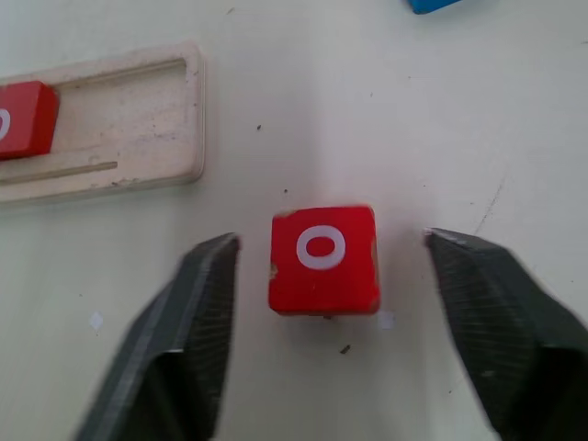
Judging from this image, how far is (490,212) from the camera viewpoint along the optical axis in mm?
112

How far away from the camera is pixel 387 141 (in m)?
0.124

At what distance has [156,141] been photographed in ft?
0.439

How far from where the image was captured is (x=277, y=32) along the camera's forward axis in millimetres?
143

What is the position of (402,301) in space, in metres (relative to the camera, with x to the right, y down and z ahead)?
(0.034, 0.025, 0.107)

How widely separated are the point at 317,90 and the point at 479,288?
0.091 meters

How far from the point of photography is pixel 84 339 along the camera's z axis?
122mm

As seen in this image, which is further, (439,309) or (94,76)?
(94,76)

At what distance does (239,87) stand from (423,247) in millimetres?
89

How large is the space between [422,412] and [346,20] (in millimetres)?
137

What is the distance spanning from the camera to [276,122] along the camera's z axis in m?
0.133

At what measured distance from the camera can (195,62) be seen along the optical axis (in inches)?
5.64

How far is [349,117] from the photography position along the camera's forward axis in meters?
0.129

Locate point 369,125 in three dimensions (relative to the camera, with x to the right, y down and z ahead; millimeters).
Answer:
(28, -33, 127)

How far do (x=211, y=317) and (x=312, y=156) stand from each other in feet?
0.234

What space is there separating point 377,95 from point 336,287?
0.073 m

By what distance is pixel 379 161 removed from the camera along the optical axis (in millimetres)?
122

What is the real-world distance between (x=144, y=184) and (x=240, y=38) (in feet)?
0.229

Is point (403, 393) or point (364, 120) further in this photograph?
point (364, 120)

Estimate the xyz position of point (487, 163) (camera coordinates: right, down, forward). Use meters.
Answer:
(0.064, -0.018, 0.116)
